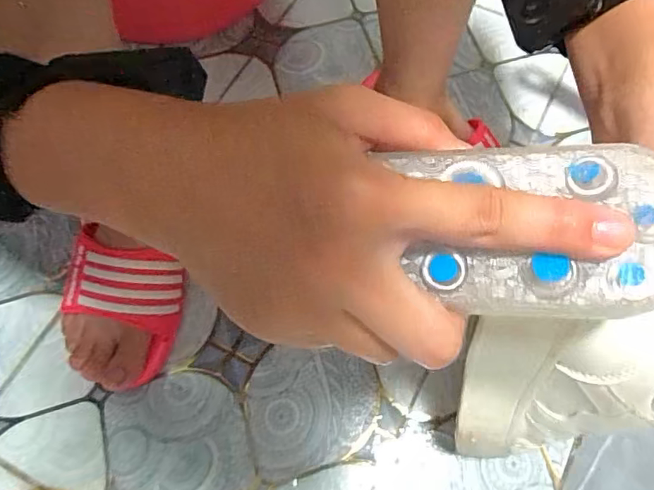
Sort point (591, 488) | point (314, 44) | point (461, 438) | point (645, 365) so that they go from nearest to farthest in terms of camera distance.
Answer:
1. point (645, 365)
2. point (461, 438)
3. point (591, 488)
4. point (314, 44)

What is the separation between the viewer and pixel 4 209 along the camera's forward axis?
0.684 feet

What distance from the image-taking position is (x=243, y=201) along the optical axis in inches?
6.37

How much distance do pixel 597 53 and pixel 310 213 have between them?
0.176 meters

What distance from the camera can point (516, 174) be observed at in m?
0.164

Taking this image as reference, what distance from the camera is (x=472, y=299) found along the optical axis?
15.8cm

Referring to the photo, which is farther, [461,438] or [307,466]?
[307,466]

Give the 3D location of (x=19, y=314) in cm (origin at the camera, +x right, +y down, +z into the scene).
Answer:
(-26.3, 6.1, 47.1)

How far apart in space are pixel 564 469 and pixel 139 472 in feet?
1.070

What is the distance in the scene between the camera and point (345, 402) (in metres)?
0.418

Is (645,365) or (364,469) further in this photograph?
(364,469)

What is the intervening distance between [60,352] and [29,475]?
9.5cm

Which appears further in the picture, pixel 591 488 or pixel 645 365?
pixel 591 488

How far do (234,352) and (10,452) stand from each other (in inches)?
7.29

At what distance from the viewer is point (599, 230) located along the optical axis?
0.141 m

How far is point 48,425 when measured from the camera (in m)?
0.430

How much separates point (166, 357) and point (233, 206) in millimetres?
309

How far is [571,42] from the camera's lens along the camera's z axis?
0.249 meters

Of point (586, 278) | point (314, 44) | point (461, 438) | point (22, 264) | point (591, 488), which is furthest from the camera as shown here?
point (314, 44)

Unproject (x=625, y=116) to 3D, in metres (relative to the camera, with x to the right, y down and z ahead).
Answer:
(0.127, -0.054, 0.212)

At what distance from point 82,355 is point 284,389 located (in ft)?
0.525

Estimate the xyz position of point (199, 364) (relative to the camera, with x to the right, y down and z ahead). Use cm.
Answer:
(-10.4, 9.9, 44.0)

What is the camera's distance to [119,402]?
0.432m
